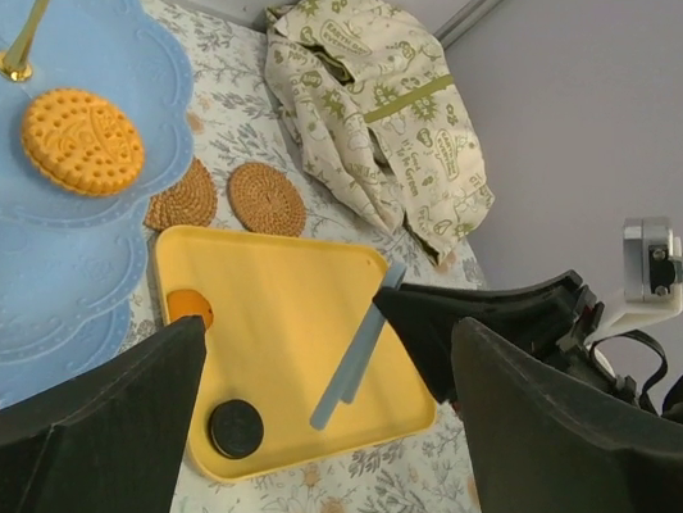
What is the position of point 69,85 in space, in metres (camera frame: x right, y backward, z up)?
(-0.118, -0.237, 0.074)

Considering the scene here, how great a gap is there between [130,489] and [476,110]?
926mm

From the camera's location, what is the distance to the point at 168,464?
0.117 metres

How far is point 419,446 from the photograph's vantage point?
0.587 m

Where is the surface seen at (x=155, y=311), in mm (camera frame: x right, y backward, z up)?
(-152, -449, -45)

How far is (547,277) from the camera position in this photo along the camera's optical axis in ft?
2.836

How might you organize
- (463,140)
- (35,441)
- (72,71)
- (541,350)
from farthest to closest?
(463,140) → (541,350) → (72,71) → (35,441)

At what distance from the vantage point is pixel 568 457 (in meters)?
0.076

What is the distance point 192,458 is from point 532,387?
362 millimetres

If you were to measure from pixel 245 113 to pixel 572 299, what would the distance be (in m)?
0.459

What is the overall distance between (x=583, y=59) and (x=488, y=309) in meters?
0.648

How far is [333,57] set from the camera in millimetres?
718

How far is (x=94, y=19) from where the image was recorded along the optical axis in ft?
0.832

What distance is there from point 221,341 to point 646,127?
65.5cm

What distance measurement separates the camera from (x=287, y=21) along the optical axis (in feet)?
2.386

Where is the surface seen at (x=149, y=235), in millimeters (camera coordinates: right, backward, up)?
(-167, -477, 18)

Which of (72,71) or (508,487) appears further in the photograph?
(72,71)

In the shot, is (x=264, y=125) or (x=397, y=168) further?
(x=397, y=168)

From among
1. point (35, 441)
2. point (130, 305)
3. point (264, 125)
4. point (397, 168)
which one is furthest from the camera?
point (397, 168)

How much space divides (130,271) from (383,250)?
0.427 meters

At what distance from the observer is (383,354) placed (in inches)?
24.05

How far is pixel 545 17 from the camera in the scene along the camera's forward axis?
2.791 feet

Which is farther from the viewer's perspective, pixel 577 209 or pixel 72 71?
pixel 577 209
